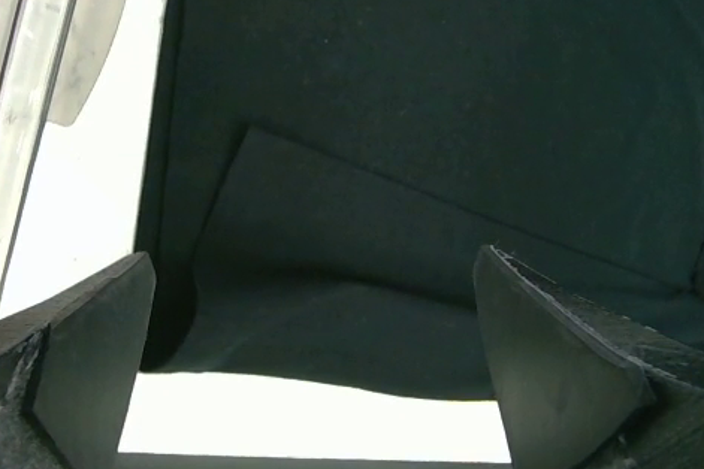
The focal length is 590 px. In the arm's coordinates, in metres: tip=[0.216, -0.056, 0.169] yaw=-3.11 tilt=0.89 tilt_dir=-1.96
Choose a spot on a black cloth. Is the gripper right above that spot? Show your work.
Black cloth: at (447, 44)
Where the gripper would land: (170, 206)
Error right in the image ≈ 0.170 m
Error up in the image ≈ 0.091 m
Image right, in the arm's axes = (cos(yaw), sin(yaw)) = (cos(-3.11), sin(-3.11)) = (-1.000, -0.032)
Image up, in the arm's axes = (-sin(yaw), cos(yaw)) = (0.032, -1.000)
Move = error right × image right + error up × image up = 0.170 × (-1.000, -0.032) + 0.091 × (0.032, -1.000) = (-0.167, -0.096) m
Target = tip + move = (0.216, -0.056) + (-0.167, -0.096) = (0.049, -0.152) m
Length of the move = √((-0.167)² + (-0.096)²) = 0.193 m
Lined up (within 0.02 m)? 0.193 ≥ 0.02, so no
